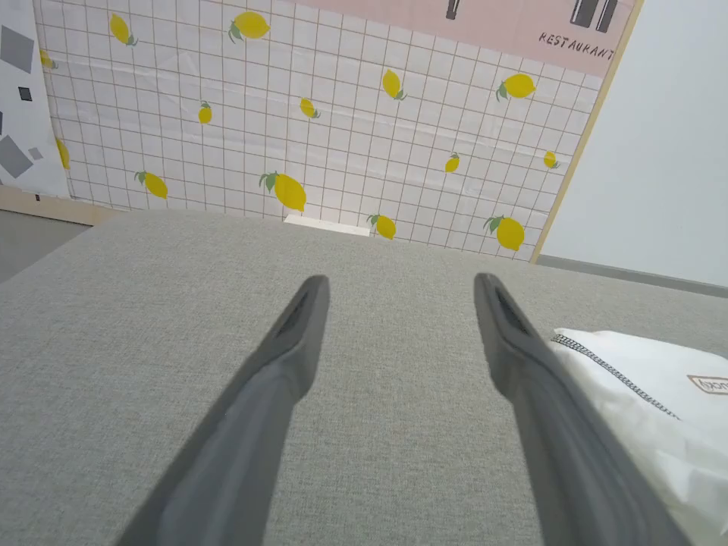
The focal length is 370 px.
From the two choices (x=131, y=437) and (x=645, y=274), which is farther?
(x=645, y=274)

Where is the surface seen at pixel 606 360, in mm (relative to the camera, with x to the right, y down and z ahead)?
(184, 67, 271)

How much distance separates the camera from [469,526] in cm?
19.5

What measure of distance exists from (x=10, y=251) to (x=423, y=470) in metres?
1.212

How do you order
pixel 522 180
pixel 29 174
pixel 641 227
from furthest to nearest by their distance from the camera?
pixel 641 227
pixel 29 174
pixel 522 180

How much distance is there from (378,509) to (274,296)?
7.62 inches

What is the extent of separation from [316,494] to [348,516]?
0.020 meters

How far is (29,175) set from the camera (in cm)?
100.3

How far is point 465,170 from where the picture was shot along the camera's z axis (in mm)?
911

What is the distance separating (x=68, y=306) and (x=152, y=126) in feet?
2.524

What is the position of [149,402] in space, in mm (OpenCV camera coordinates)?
(-132, 80, 239)

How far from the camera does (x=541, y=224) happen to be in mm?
966

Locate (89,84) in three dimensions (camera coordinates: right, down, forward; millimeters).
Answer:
(-638, -438, 866)

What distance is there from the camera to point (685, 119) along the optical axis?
953 mm

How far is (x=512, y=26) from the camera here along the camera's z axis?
0.746 meters

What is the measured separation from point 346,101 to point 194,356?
0.741 meters

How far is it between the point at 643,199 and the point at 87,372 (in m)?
1.373

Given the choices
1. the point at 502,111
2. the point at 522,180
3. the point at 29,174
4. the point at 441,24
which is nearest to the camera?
the point at 441,24

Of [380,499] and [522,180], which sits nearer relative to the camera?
[380,499]

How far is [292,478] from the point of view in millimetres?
209

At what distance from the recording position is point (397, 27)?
765mm

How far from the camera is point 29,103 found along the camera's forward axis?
2.943 feet
